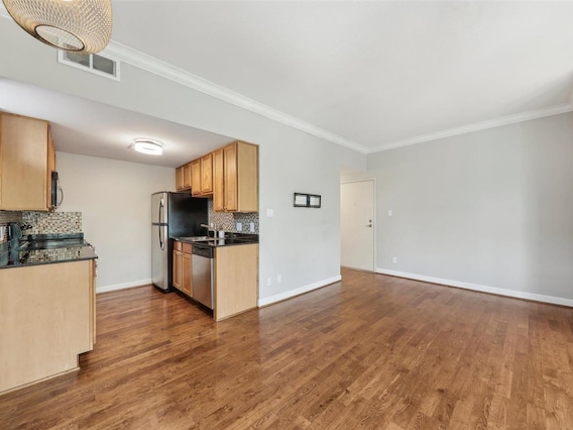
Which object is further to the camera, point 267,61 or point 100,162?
point 100,162

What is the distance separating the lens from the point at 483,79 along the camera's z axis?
268 centimetres

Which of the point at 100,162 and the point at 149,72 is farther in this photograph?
the point at 100,162

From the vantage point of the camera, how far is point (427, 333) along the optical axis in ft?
8.60

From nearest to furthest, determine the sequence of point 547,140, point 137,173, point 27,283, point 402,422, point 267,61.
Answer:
point 402,422
point 27,283
point 267,61
point 547,140
point 137,173

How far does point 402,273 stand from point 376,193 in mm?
1766

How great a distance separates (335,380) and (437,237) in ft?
12.2

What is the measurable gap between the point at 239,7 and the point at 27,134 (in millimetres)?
2373

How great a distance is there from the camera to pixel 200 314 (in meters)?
3.16

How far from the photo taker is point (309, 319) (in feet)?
9.81

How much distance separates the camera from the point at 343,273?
5.41 m

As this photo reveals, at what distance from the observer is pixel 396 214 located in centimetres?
504

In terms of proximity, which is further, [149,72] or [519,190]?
[519,190]

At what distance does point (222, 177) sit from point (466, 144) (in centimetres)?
416

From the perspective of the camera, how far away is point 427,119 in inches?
151

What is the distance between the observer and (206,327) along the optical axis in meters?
2.78

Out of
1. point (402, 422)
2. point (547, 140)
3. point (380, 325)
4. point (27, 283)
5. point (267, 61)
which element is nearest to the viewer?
point (402, 422)

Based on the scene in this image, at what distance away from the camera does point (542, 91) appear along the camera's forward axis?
296 centimetres

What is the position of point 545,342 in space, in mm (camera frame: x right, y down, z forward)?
(2598, 1279, 2412)

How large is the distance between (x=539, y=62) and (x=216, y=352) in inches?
167

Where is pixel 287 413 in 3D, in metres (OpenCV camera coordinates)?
(0.00, 1.28, 1.56)

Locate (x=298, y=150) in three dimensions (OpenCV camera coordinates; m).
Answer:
(0.19, -1.05, 3.96)

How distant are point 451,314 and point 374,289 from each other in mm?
1234
